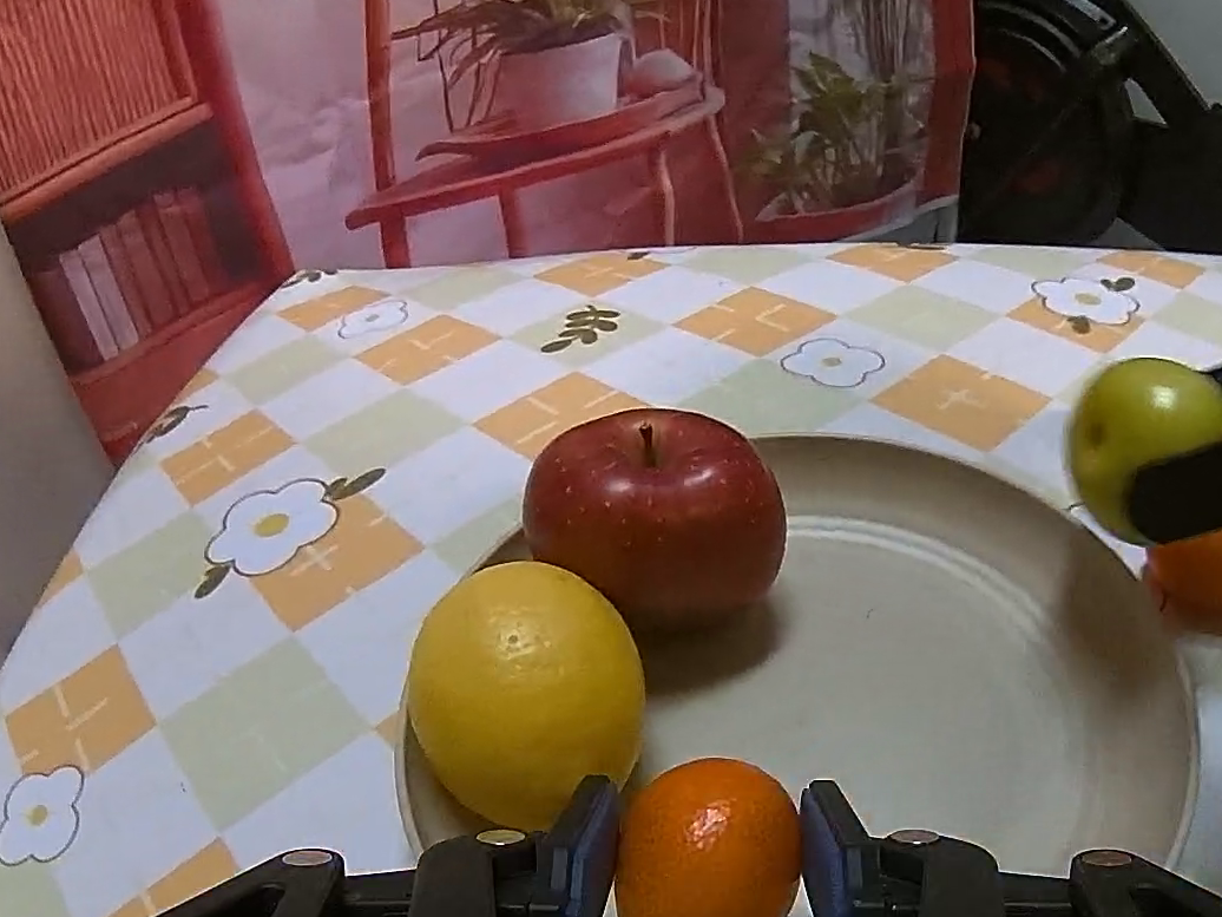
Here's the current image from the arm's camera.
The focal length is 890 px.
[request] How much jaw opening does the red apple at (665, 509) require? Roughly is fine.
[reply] 7 centimeters or so.
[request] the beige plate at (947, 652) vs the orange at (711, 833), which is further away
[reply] The beige plate is further.
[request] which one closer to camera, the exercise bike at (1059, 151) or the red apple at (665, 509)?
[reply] It's the red apple.
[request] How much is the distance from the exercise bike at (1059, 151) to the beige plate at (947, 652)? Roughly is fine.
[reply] I'd say 130 centimeters.
